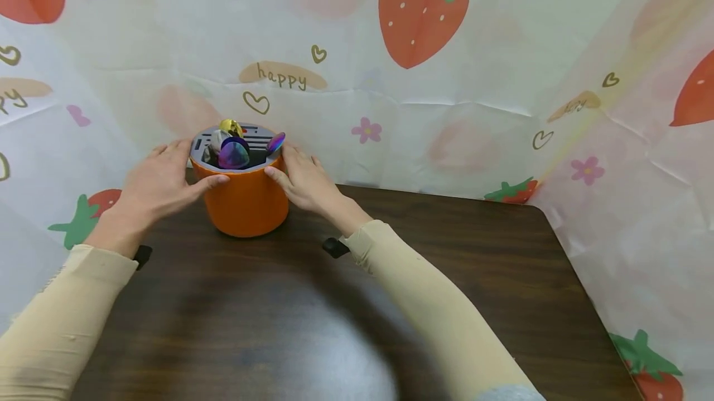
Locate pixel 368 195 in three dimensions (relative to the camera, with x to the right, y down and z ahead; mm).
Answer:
(21, -14, 753)

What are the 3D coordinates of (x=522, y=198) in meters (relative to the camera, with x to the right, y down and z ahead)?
(0.429, -0.007, 0.762)

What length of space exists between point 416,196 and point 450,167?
0.423 ft

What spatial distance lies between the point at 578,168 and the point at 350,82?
55.7cm

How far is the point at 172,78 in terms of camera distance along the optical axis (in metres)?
0.553

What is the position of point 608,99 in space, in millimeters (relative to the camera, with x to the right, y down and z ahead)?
(495, -224, 573)

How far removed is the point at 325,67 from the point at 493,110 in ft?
1.096

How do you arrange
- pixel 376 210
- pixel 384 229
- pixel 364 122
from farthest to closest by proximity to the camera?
pixel 376 210, pixel 364 122, pixel 384 229

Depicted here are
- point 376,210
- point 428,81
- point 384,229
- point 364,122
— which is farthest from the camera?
point 376,210

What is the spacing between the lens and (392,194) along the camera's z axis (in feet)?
2.490

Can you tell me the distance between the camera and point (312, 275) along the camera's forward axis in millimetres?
581

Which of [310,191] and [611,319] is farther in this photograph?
[611,319]

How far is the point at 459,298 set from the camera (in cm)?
34.5

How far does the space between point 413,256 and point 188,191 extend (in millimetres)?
331

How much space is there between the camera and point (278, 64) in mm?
505

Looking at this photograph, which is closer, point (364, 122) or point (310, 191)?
point (310, 191)

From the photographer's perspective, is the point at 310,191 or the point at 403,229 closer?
the point at 310,191

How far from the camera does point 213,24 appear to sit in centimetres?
48.5

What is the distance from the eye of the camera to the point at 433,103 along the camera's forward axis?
1.825ft

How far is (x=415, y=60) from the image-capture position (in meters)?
0.492

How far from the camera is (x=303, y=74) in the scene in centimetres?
51.1

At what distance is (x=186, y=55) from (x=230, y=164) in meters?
0.264

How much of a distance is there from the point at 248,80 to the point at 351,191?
0.371 m
